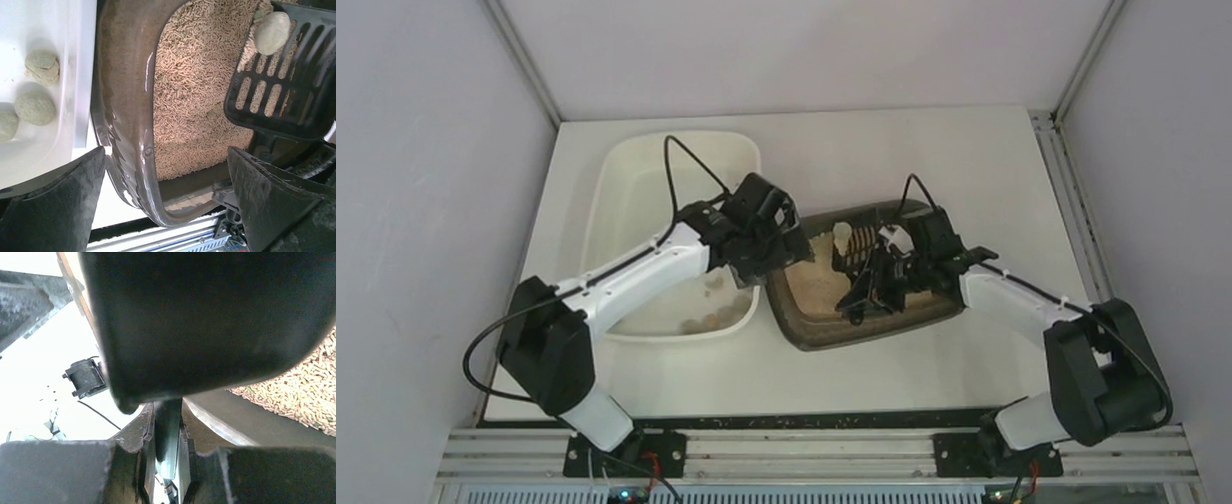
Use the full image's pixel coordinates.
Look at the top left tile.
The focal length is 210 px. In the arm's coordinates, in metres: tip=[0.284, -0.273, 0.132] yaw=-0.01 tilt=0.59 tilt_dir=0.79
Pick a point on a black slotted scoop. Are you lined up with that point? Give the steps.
Black slotted scoop: pixel (294, 100)
Going straight down, the gripper lands at: (129, 107)
Offset right in the picture ~ 0.138 m
Offset up in the picture ~ 0.018 m
Picture right, in the arm's axes = (cos(yaw), sin(yaw)) = (cos(-0.01), sin(-0.01)) = (1.000, -0.010)
Picture up, in the arm's axes = (-sin(yaw), cos(yaw)) = (0.010, 1.000)
Move = offset right * picture right + offset up * picture up = 0.138 * (1.000, -0.010) + 0.018 * (0.010, 1.000) = (0.138, 0.017) m
Goal = tip + move = (0.284, -0.273) + (0.138, 0.017) = (0.422, -0.256) m
Length of the move = sqrt(0.138**2 + 0.017**2) = 0.139 m
Lined up (within 0.02 m)? 0.139 >= 0.02, so no
